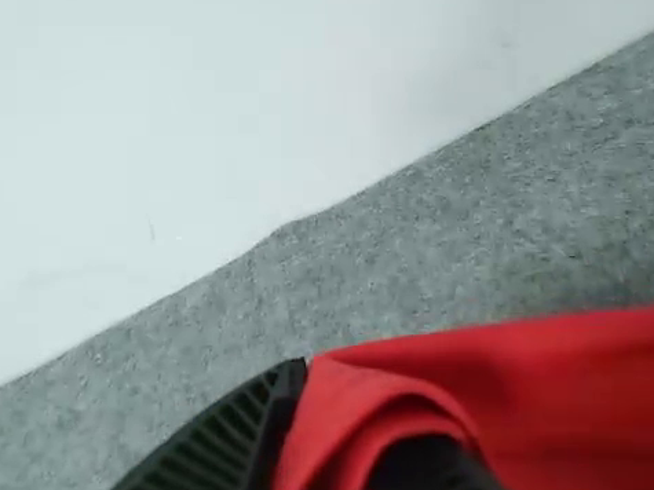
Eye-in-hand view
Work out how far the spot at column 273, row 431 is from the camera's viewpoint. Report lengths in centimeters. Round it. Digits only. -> 11
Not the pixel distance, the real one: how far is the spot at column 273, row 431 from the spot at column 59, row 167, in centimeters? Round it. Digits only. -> 27
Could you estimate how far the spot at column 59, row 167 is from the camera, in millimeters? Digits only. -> 333
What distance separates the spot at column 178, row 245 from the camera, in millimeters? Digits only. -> 391
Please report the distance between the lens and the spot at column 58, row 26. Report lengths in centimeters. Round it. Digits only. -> 28
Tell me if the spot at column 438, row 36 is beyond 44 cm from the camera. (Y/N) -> N
